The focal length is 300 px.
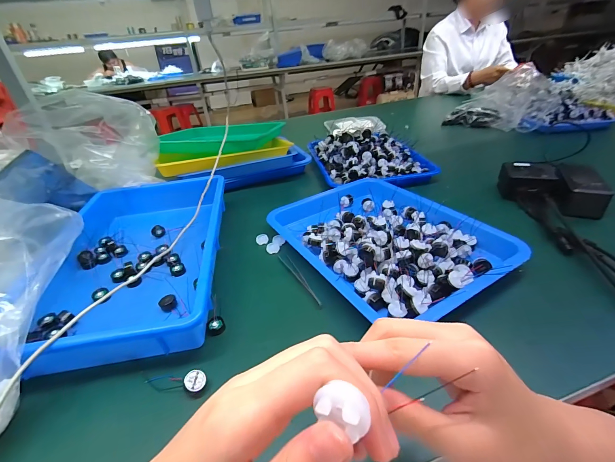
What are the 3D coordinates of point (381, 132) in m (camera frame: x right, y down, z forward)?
(0.194, -0.262, 0.800)

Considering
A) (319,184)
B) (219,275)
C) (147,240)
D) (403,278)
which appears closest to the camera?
(403,278)

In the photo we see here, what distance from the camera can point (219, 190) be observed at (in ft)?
1.797

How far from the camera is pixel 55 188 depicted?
54.3 cm

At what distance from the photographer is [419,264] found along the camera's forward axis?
0.402m

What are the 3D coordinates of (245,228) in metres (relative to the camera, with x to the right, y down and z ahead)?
(-0.121, -0.004, 0.571)

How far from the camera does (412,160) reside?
0.722m

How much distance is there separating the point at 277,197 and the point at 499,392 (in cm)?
60.3

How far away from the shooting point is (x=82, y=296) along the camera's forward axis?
1.412 ft

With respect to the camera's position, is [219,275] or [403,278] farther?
[219,275]

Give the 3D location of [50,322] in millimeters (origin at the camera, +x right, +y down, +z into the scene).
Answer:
(-330, 117, 375)

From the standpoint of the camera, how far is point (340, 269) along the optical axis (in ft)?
1.378

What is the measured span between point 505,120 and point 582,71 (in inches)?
32.71

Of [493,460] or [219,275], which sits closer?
[493,460]

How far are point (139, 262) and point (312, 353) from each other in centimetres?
43.7

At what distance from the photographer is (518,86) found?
92.9 cm

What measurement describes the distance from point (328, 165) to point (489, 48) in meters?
1.410

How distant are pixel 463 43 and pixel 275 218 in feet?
4.948

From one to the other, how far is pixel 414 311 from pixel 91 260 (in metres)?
0.492

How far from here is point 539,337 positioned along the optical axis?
1.410 ft

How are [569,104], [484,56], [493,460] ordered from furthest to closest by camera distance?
[484,56]
[569,104]
[493,460]

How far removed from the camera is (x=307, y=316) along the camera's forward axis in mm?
373
